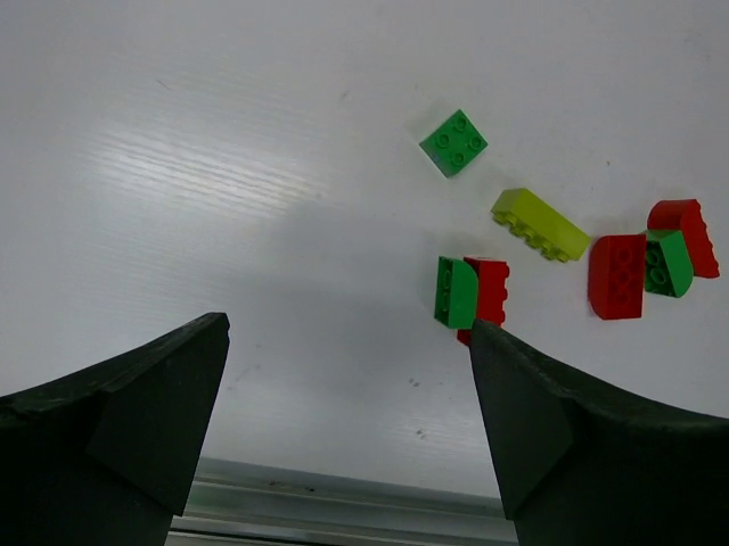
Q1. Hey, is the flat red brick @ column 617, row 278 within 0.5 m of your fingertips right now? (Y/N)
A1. Y.

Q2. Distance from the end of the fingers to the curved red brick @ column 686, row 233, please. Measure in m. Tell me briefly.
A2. 0.299 m.

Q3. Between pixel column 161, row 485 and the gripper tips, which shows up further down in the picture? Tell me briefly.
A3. Pixel column 161, row 485 is further down in the picture.

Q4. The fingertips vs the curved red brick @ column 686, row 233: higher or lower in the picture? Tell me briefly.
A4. The fingertips are lower in the picture.

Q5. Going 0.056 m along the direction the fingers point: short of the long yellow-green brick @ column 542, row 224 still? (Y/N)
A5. Y.

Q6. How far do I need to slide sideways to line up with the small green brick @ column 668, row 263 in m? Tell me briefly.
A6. Probably 0.225 m to the right.

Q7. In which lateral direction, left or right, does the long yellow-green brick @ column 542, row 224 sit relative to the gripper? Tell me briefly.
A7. Should be right.

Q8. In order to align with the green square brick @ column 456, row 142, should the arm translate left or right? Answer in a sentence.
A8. I'd say right.

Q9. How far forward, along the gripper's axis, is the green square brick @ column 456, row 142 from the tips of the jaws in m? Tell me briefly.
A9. Estimated 0.177 m.

